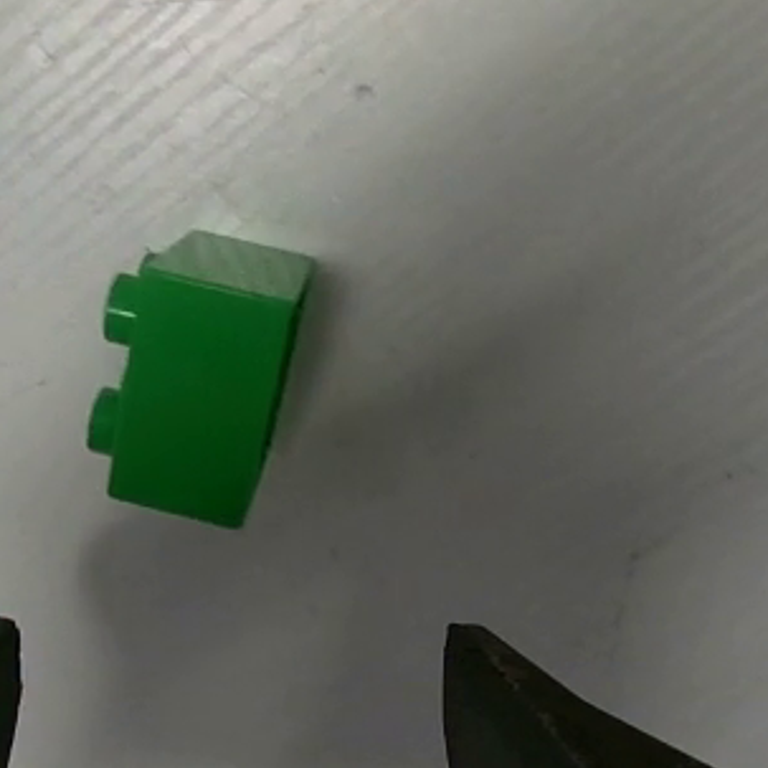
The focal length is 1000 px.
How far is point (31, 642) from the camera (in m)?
0.182
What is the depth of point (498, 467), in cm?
15.7
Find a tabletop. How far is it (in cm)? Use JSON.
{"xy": [738, 292], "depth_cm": 14.2}
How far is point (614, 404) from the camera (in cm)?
15.1
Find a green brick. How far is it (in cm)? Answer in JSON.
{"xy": [209, 378], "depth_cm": 12.5}
